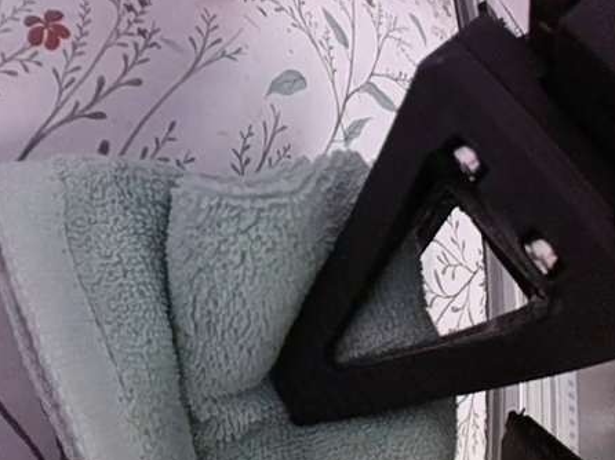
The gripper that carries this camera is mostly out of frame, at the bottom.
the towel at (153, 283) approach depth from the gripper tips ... 12 mm
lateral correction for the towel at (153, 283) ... left
